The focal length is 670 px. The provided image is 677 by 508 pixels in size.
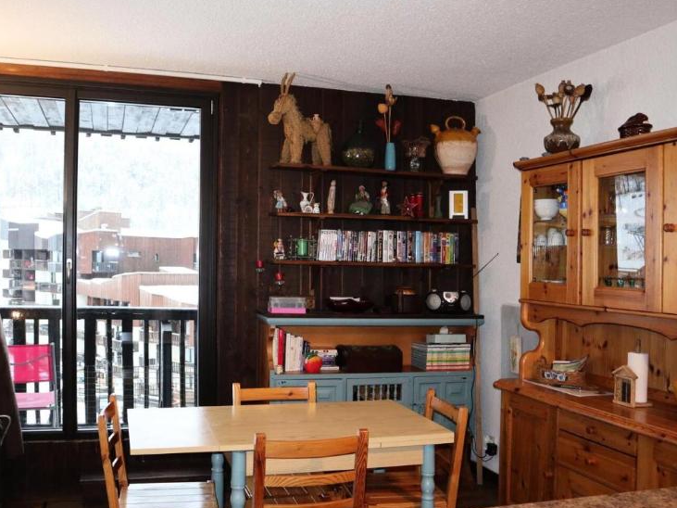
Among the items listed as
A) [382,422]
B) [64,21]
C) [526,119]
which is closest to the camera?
[382,422]

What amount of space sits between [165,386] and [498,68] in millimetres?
3036

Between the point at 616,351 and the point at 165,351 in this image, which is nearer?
the point at 616,351

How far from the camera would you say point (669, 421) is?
9.29 ft

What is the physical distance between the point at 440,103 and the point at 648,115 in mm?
1661

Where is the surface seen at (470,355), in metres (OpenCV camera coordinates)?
(0.88, 0.69, 4.59)

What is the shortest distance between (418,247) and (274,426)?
2.25 m

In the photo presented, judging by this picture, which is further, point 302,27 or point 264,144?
point 264,144

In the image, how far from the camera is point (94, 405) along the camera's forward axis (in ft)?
14.3

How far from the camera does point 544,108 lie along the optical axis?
14.0 ft

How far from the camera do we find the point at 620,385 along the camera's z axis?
3.13 metres

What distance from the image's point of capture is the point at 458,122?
495 cm

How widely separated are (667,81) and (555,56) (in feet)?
2.27

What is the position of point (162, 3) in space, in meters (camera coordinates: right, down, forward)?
(-0.83, -1.18, 3.09)

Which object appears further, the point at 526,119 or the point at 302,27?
the point at 526,119

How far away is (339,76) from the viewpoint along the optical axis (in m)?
4.34

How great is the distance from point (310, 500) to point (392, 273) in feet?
7.50

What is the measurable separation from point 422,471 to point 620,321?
124 cm

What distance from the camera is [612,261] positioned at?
10.5 feet

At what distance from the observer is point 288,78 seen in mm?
4209

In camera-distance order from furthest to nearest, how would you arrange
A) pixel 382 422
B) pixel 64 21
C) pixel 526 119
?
pixel 526 119 > pixel 64 21 > pixel 382 422

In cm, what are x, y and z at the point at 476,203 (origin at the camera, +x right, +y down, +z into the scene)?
(100, -37, 492)

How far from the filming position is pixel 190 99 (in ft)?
14.4
